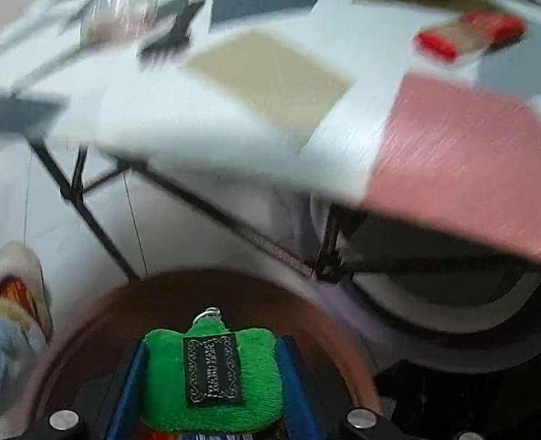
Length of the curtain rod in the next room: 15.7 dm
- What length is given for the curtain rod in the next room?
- The curtain rod's length is given as 15.7 dm.
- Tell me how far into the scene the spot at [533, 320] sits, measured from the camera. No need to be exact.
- About 359 mm.
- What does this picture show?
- It shows a gripper with a bright green item at its tips, over a round brownish container beside a low patterned table.
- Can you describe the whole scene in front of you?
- A green item with a black patterned patch is held between the gripper's fingers, above a round reddish-brown container. Behind it is a folding-legged surface with a pattern of white, beige, pink and grey shapes, with a small red packet on top. The floor is pale tile, and part of a person's shoe shows at the left edge.
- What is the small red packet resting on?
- The patterned tabletop
